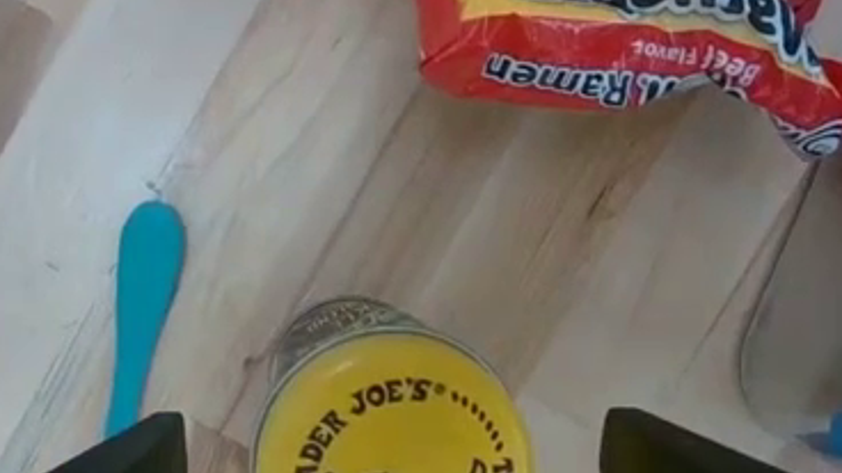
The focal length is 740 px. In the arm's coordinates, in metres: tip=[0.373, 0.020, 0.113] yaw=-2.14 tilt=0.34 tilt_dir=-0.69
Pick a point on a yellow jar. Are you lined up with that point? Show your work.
Yellow jar: pixel (392, 455)
Spot straight below the gripper: (396, 430)
Error right in the picture: about -0.001 m
Error up in the picture: about -0.004 m
Picture right, in the arm's axes = (cos(yaw), sin(yaw)) = (cos(-2.14), sin(-2.14)) = (-0.539, -0.842)
Picture up, in the arm's axes = (-sin(yaw), cos(yaw)) = (0.842, -0.539)
Move = error right * picture right + error up * picture up = -0.001 * (-0.539, -0.842) + (-0.004) * (0.842, -0.539) = (-0.003, 0.003) m
New position = tip + move = (0.373, 0.020) + (-0.003, 0.003) = (0.370, 0.023) m
Length of the move = sqrt((-0.003)^2 + 0.003^2) = 0.004 m
Lined up (within 0.02 m)? 0.004 < 0.02, so yes
